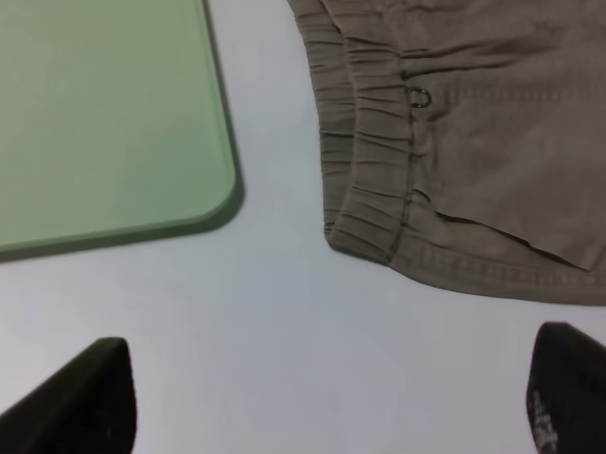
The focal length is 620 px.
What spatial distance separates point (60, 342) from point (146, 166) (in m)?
0.126

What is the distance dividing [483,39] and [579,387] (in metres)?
0.427

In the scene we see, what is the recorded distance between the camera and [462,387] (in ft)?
1.154

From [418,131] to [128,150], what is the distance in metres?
0.201

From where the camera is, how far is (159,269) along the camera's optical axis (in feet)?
1.243

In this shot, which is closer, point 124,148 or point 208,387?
point 208,387

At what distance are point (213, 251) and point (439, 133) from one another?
0.599 ft

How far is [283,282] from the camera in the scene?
1.244 ft

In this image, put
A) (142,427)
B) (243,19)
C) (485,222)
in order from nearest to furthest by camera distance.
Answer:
(142,427), (485,222), (243,19)

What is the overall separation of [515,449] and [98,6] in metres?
0.428

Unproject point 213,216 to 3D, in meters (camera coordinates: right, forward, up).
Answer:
(-0.058, 0.400, 0.007)

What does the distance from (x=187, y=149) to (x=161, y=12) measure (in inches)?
5.43

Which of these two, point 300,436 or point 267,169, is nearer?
point 300,436

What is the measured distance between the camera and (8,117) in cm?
42.5

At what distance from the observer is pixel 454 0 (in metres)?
0.503

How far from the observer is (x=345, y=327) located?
36.6 cm

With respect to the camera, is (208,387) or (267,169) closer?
(208,387)

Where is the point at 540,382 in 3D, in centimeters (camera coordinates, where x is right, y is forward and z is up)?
(4.0, 10.7, -2.6)

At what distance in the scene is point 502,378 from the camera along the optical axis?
0.356 m

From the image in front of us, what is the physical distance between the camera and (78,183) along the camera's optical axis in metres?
0.402

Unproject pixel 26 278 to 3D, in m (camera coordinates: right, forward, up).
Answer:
(-0.163, 0.370, -0.030)

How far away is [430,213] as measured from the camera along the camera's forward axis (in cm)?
39.8

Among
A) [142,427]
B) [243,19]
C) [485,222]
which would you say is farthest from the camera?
[243,19]
